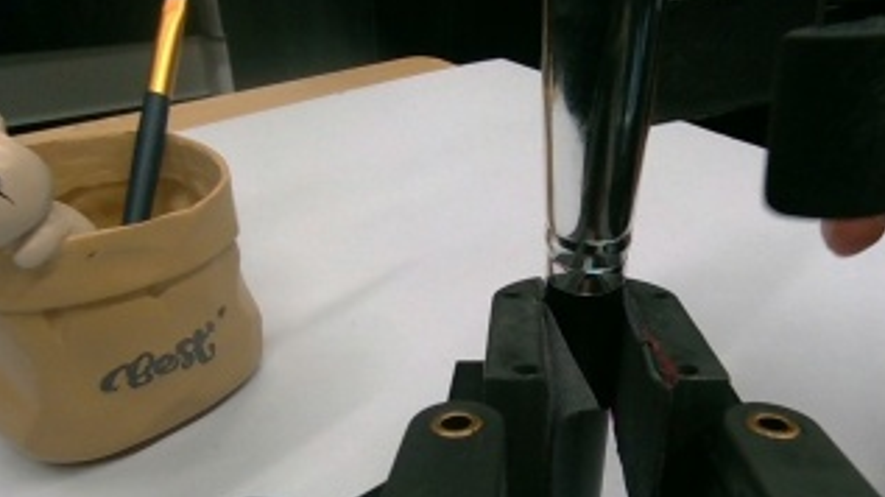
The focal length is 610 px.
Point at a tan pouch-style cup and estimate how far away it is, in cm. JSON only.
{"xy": [110, 336], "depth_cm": 16.4}
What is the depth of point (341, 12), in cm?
212.1
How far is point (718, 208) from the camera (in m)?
0.380
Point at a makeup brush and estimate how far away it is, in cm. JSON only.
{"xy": [154, 104], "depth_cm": 19.4}
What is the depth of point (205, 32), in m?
1.534
